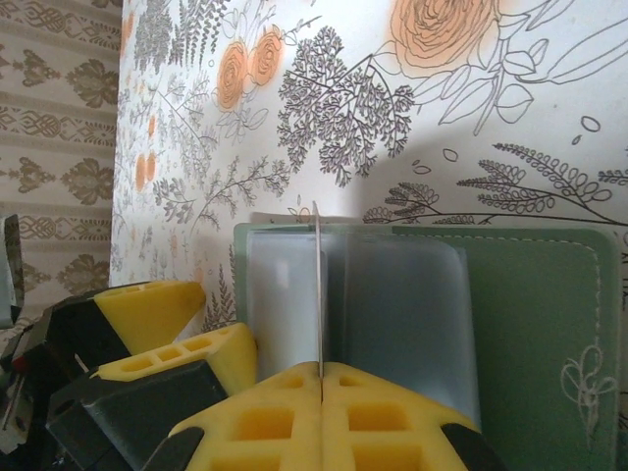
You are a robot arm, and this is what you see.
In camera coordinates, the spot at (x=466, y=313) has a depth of 94 millimetres.
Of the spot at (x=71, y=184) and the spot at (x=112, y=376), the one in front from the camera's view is the spot at (x=112, y=376).
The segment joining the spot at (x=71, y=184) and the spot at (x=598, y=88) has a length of 623 millimetres.
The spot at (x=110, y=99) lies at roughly 564 millimetres from the camera.
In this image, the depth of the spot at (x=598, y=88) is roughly 82 millimetres.
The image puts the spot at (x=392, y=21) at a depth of 128 millimetres.
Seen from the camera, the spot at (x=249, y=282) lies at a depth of 180 millimetres.
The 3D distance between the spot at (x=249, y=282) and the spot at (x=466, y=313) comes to 110 millimetres.
